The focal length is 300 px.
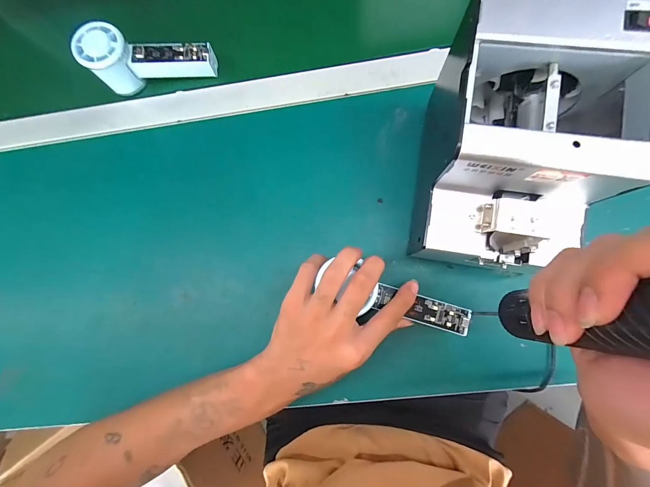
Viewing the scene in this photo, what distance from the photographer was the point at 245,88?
1.278 feet

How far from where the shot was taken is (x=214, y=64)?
0.369 m

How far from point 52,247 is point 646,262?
1.790 feet

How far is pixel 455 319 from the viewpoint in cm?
28.7

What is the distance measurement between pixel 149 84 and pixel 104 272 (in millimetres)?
309

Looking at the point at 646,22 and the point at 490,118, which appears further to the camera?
the point at 490,118

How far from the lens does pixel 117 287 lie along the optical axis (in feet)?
1.797

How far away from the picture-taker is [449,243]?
26.7 cm

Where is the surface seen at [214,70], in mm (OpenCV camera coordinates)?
(-137, -215, 371)

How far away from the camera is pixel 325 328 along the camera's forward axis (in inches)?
9.79

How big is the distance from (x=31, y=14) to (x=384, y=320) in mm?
1057

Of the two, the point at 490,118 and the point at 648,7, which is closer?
the point at 648,7

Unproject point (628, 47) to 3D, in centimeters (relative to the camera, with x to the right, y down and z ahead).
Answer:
(19.3, -12.5, 18.9)

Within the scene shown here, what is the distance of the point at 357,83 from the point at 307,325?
0.292 metres

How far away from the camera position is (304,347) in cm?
25.8

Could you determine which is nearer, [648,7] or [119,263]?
[648,7]

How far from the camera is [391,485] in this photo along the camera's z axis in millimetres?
330

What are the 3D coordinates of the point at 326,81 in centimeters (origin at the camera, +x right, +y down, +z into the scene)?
(0.2, -20.4, 37.5)

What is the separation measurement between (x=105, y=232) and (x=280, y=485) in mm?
467

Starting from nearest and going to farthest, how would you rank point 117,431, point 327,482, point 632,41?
point 632,41, point 117,431, point 327,482

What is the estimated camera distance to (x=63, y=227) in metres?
0.392

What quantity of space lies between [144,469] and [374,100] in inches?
17.45

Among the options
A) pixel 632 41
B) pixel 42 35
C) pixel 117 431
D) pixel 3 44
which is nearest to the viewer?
pixel 632 41
